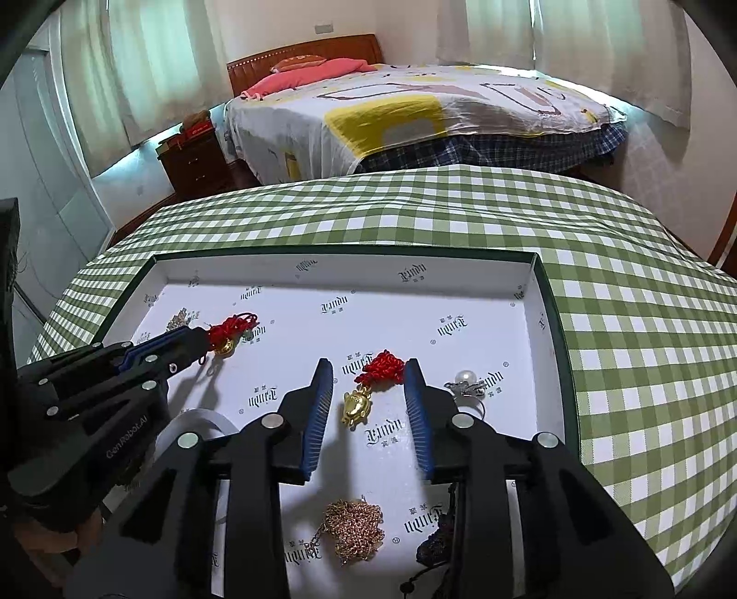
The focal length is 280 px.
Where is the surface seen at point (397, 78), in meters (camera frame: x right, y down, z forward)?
(0.097, -0.751, 0.759)

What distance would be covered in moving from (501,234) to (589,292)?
3.36 inches

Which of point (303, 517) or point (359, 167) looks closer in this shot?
point (303, 517)

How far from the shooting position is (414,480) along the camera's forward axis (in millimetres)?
111

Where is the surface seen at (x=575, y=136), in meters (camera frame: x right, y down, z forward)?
(0.681, -0.532, 0.635)

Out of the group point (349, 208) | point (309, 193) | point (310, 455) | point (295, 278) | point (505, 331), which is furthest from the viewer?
point (309, 193)

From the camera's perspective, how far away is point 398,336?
0.17m

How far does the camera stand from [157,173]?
1703 millimetres

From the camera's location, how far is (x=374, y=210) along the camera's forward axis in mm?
244

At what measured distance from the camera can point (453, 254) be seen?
0.16 meters

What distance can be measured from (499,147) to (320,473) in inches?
26.40

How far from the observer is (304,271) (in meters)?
0.20

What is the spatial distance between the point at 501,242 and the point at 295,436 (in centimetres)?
19.8

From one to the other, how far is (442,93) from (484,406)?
54.7cm

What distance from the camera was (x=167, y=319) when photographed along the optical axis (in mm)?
207

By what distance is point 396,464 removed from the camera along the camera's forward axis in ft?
0.39

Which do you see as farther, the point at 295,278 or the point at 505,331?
the point at 295,278

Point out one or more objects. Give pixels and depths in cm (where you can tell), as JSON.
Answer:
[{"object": "bed", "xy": [415, 115], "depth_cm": 40.9}, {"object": "pearl ring", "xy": [468, 387]}]
